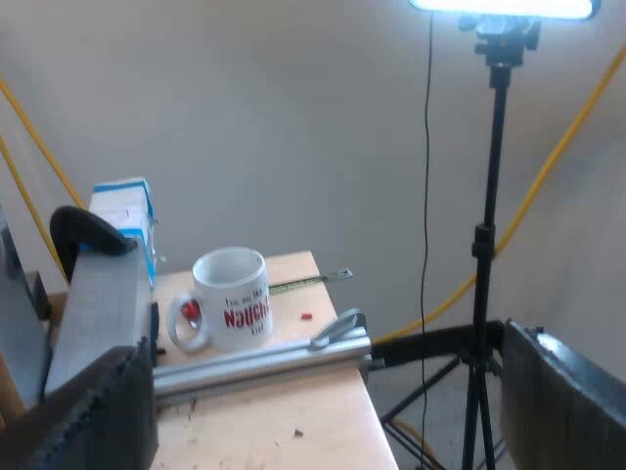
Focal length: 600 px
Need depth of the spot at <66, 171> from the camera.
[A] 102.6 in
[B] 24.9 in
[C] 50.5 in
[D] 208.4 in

C

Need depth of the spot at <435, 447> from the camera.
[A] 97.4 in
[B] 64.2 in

B

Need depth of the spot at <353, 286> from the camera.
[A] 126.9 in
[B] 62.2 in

B

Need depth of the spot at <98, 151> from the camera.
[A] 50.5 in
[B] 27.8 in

A

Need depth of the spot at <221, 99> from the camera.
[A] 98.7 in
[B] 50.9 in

B

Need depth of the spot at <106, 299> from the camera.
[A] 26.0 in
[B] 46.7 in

A

